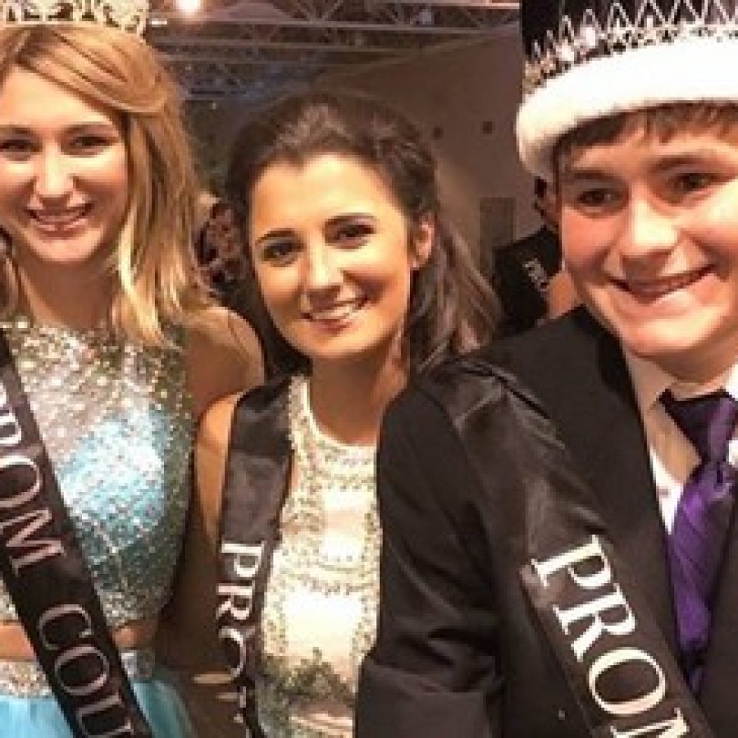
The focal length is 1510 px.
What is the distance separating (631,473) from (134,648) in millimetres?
920

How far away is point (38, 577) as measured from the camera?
187 centimetres

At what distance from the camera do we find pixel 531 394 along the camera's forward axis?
1.29 meters

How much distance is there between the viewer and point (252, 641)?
1.75 metres

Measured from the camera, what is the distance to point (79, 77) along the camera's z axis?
5.91 ft

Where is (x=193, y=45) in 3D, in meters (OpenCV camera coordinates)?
(-1.10, -2.03, 9.44)

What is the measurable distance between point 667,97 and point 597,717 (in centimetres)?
51

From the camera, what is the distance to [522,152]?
52.2 inches

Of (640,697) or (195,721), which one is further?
(195,721)

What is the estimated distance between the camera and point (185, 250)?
6.57 feet

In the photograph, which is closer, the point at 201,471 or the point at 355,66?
the point at 201,471

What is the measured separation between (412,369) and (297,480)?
19 centimetres

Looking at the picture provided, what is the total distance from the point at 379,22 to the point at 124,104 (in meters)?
7.18

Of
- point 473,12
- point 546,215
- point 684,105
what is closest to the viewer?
point 684,105

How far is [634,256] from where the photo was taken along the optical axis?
1.14 m

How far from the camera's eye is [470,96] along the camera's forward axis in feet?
28.0

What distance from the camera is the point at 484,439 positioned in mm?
1271

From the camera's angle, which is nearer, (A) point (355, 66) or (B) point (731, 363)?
(B) point (731, 363)

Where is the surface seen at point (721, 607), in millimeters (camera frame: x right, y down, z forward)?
(276, 187, 1181)

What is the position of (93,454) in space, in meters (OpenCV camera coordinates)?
(-0.35, 0.11, 1.90)

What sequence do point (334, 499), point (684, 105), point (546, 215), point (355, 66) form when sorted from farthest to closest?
point (355, 66) → point (546, 215) → point (334, 499) → point (684, 105)

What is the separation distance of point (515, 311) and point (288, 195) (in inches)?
51.9

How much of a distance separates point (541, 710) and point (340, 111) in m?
0.83
